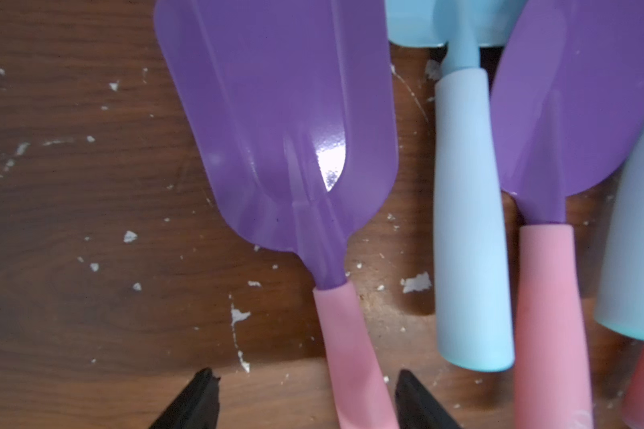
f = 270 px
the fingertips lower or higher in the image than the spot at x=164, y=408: higher
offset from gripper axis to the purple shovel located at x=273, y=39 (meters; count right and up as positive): -0.010, 0.096
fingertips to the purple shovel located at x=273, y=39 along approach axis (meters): 0.055
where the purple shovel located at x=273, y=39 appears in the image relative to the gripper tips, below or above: above
